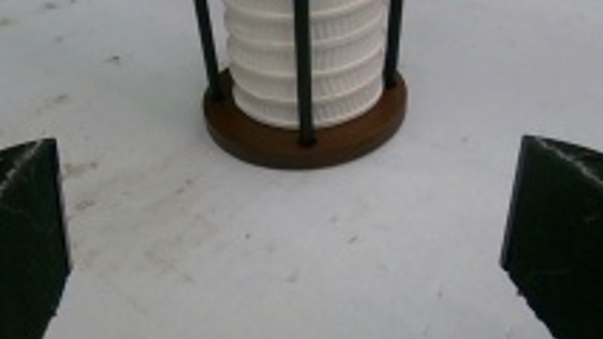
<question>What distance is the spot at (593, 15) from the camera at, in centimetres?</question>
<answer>40.3</answer>
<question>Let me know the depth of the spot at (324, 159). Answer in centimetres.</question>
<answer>29.2</answer>
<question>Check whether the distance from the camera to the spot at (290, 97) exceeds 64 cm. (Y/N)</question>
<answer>N</answer>
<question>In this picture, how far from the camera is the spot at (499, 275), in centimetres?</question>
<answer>24.2</answer>
